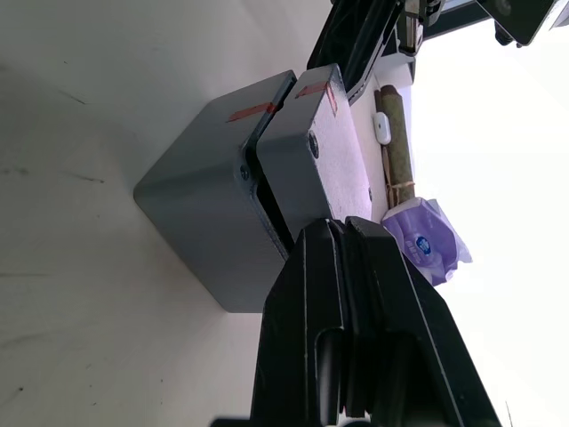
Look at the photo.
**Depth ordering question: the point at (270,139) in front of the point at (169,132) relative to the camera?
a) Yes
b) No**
a) Yes

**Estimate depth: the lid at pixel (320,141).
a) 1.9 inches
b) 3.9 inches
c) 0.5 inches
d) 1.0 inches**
b) 3.9 inches

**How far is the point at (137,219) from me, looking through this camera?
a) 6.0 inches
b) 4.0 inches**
b) 4.0 inches

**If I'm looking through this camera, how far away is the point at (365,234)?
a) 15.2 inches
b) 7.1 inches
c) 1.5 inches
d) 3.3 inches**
d) 3.3 inches

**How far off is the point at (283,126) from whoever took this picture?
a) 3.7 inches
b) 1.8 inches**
a) 3.7 inches

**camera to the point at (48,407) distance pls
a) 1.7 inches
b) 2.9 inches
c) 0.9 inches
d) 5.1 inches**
b) 2.9 inches

